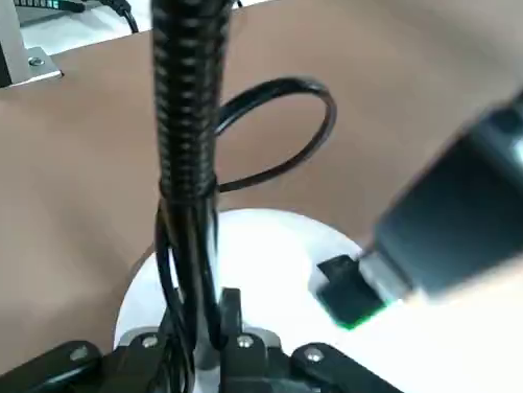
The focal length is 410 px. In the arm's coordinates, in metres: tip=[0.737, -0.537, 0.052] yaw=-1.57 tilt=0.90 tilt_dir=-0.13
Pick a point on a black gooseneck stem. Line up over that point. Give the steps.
Black gooseneck stem: pixel (187, 79)
Spot straight below the gripper: (198, 352)
Error right in the picture ~ -0.015 m
Error up in the picture ~ -0.022 m, after correcting for the viewing angle (in raw pixels, the point is above the landing spot)
Picture right, in the arm's axes = (cos(yaw), sin(yaw)) = (cos(-1.57), sin(-1.57)) = (0.001, -1.000)
Picture up, in the arm's axes = (-sin(yaw), cos(yaw)) = (1.000, 0.001)
Move = error right * picture right + error up * picture up = -0.015 * (0.001, -1.000) + (-0.022) * (1.000, 0.001) = (-0.022, 0.015) m
New position = tip + move = (0.737, -0.537) + (-0.022, 0.015) = (0.715, -0.522) m
Length of the move = sqrt((-0.022)**2 + 0.015**2) = 0.027 m
Lined up already (within 0.02 m)? 0.027 >= 0.02, so no
